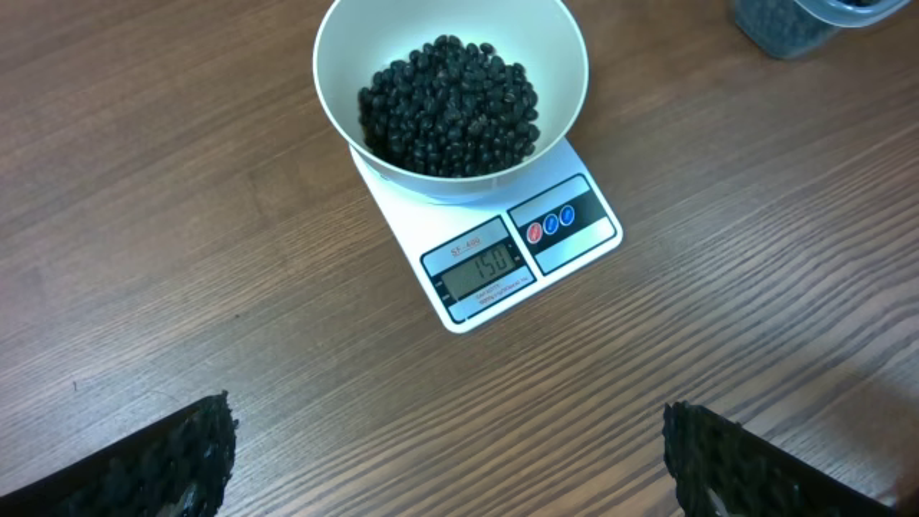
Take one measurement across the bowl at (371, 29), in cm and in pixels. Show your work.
Actual size ≈ 15.7 cm
Edges: (320, 101), (583, 101)
Apparent size = 583 - 320 = 263 px
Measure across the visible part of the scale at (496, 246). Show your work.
Actual size ≈ 14.9 cm
Edges: (401, 245), (574, 151)
Apparent size = sqrt((574 - 401)^2 + (245 - 151)^2) = 197 px
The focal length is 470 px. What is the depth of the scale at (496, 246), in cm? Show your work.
Depth = focal length * actual size / apparent size = 470 * 14.9 / 197 = 35.5 cm
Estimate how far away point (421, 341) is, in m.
0.334
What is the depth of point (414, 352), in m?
0.332
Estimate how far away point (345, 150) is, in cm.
37.3
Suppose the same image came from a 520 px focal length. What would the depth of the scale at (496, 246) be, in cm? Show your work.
Depth = focal length * actual size / apparent size = 520 * 14.9 / 197 = 39.3 cm
